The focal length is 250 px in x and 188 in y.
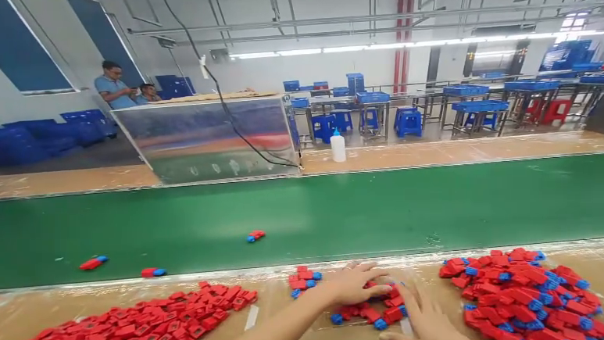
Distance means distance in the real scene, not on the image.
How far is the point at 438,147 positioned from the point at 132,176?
1622 mm

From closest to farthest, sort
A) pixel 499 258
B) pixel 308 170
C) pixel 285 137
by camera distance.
pixel 499 258, pixel 285 137, pixel 308 170

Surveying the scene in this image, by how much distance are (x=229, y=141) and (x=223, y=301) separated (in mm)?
789

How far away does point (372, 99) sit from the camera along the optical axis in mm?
3524

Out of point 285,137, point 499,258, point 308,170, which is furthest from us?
point 308,170

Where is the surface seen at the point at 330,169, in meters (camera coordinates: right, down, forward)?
(0.137, -0.004, 1.177)

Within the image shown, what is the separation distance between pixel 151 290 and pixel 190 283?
0.302 ft

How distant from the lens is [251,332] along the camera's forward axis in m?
0.27

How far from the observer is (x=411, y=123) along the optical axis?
163.35 inches

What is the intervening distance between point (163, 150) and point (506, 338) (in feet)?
4.22

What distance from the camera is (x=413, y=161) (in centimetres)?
111.1

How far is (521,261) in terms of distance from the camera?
0.39 metres

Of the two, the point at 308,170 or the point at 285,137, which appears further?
the point at 308,170

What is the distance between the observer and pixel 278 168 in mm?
1131

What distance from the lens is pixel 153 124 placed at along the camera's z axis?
107.6cm

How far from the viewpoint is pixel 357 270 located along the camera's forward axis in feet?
1.48

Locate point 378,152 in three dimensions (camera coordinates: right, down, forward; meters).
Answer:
(0.394, -0.119, 1.276)

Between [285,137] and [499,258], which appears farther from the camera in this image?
[285,137]

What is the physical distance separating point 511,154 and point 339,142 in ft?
2.65

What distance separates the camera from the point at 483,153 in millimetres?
1106

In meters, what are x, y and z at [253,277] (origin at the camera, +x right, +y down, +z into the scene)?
(-0.109, 0.316, 0.534)

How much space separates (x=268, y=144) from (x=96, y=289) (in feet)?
2.52
